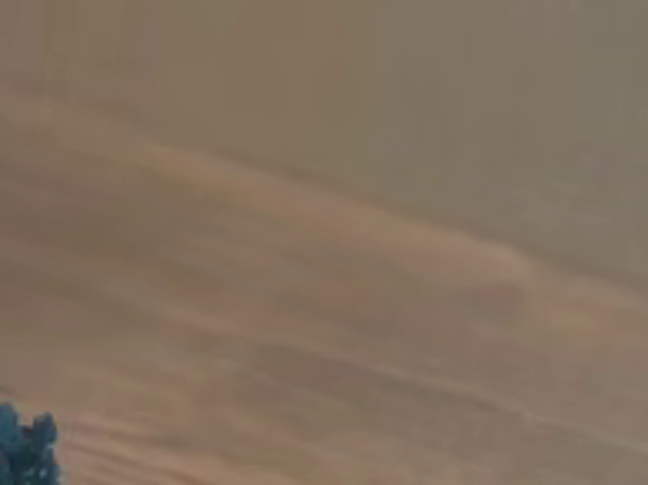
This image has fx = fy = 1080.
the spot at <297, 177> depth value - 70 cm.
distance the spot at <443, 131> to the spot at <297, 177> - 10 cm.
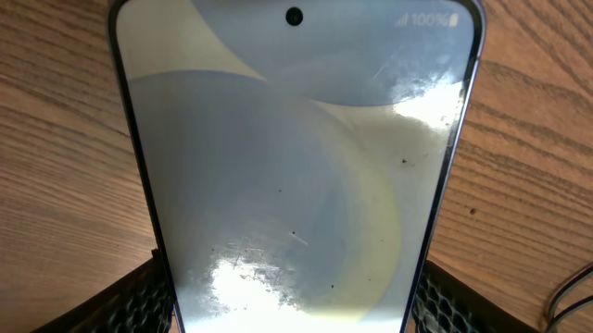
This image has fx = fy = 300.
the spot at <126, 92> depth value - 7 cm.
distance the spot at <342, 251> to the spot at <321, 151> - 3 cm.
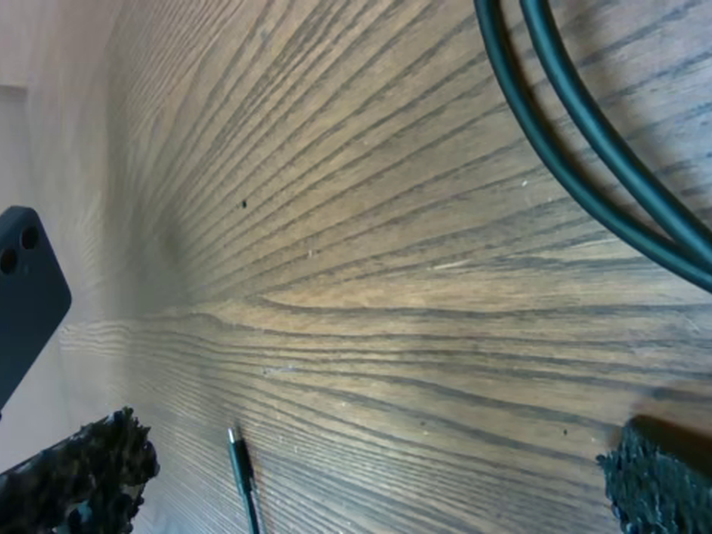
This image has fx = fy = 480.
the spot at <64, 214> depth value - 61 cm.
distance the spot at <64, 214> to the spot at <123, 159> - 30 cm.
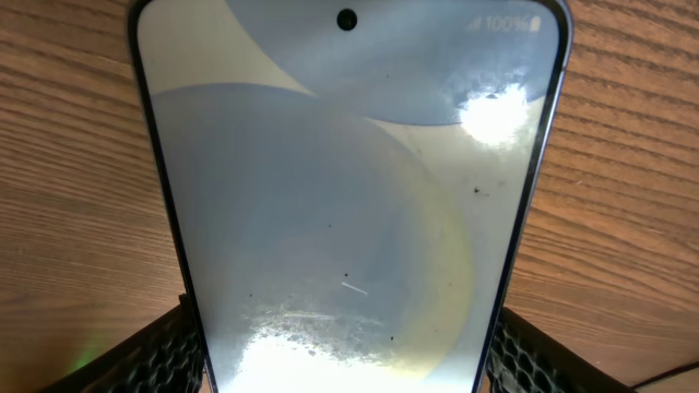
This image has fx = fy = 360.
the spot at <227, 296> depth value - 8 cm.
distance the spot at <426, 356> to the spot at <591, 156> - 12 cm.
